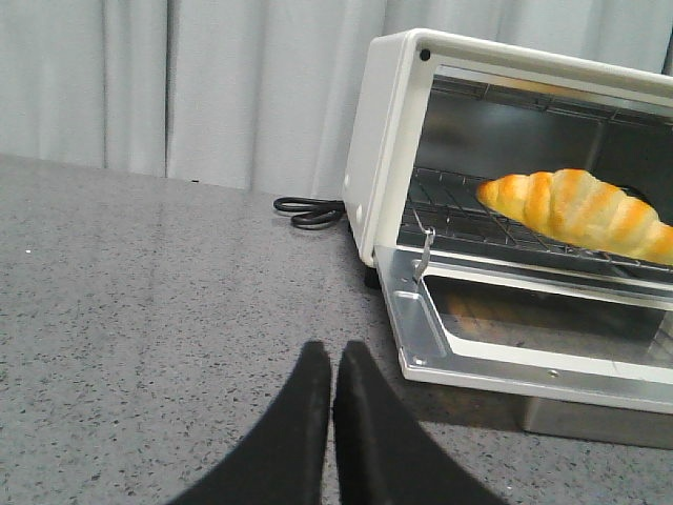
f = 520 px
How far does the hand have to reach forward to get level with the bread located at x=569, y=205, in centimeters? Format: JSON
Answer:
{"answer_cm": 25.9}
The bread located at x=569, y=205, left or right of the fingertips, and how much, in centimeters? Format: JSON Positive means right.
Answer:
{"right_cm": 17.1}
